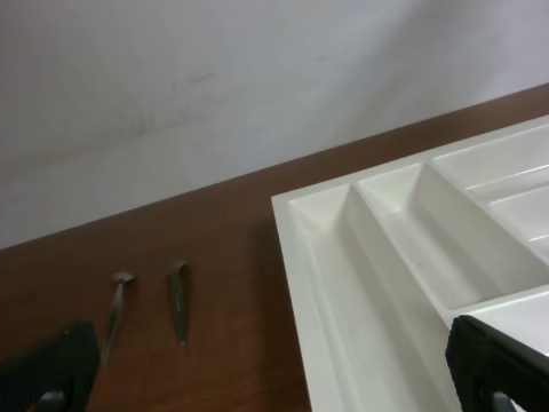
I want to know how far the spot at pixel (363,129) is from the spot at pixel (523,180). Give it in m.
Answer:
~0.271 m
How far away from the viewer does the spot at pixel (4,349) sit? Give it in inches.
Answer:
~16.4 in
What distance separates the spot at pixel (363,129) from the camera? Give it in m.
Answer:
~0.626 m
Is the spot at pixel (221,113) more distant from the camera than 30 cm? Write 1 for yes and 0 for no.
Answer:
1
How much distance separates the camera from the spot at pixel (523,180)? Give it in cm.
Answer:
~40.9 cm
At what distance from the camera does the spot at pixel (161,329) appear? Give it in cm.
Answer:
~37.7 cm
